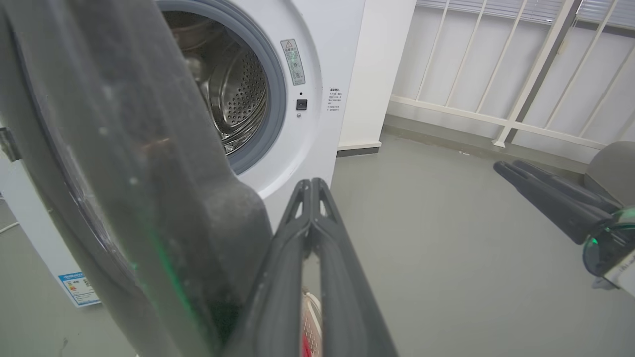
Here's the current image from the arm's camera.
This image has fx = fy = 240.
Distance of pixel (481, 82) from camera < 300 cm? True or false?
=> True
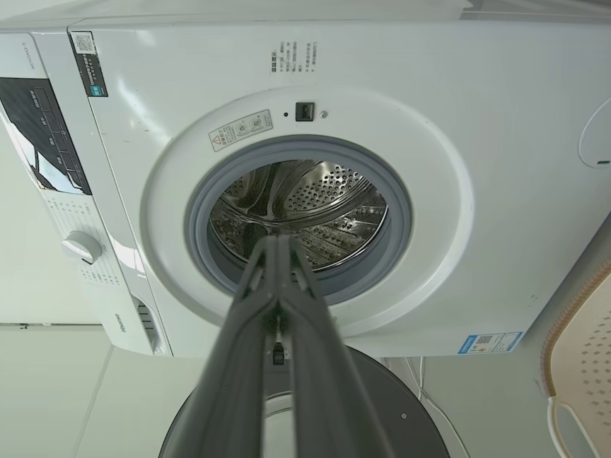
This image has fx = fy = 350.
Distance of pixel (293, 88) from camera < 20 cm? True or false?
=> False
